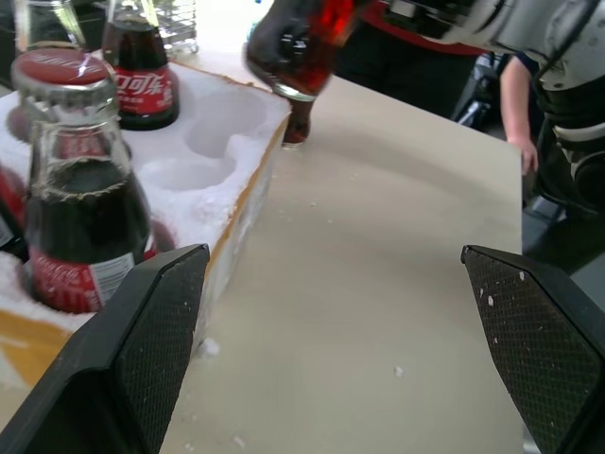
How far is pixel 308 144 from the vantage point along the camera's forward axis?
0.472 meters

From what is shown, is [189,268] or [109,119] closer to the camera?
[189,268]

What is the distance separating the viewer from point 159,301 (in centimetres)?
7.0

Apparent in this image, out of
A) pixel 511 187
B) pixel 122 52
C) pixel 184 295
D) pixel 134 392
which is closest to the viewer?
pixel 134 392

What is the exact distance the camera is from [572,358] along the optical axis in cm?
6.1

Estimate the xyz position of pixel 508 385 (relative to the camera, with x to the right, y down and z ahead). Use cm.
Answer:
(4.5, 3.5, 8.1)

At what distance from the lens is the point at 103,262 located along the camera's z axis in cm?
15.0

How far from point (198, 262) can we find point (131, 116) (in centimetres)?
23.2

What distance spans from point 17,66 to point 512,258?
15.2 centimetres

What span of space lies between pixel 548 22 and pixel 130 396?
35.7cm

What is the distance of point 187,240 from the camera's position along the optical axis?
0.624 feet

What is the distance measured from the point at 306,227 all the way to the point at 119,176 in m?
0.227

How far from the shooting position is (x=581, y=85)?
296 mm

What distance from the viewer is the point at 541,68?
1.014 feet

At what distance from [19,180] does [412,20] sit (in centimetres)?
28.2

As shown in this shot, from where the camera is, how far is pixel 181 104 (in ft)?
1.018

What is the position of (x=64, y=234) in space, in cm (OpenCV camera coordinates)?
(-9.0, 0.2, 14.0)

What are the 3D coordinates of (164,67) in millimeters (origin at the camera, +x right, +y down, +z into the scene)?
(-105, -123, 281)

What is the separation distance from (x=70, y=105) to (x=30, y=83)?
0.012m

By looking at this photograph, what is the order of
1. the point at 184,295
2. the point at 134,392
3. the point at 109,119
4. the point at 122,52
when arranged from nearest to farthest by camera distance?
the point at 134,392 → the point at 184,295 → the point at 109,119 → the point at 122,52

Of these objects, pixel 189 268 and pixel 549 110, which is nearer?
pixel 189 268

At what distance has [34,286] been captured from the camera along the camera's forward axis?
0.157 metres

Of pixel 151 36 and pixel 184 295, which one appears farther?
pixel 151 36
